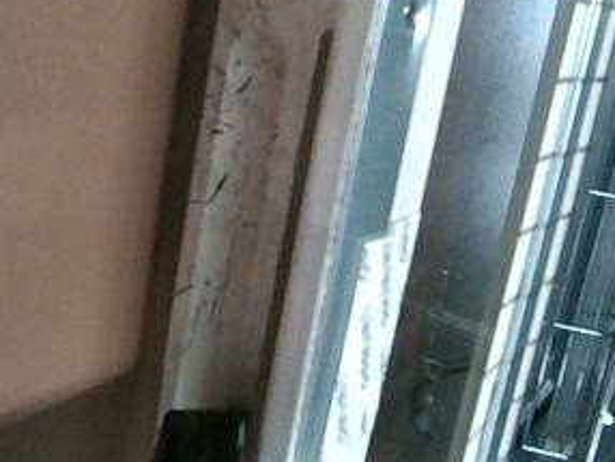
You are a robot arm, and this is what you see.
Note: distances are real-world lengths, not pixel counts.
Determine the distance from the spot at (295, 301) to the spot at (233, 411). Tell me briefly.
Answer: 2.8 centimetres
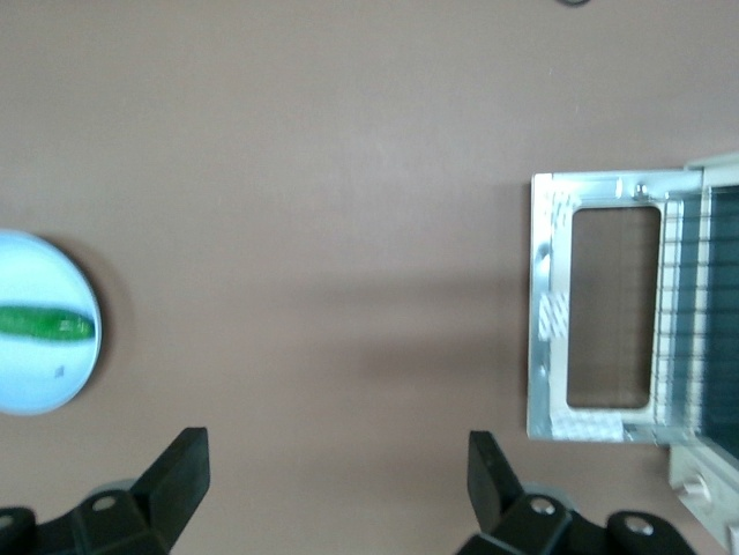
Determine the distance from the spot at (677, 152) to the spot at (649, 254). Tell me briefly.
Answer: 11.5 centimetres
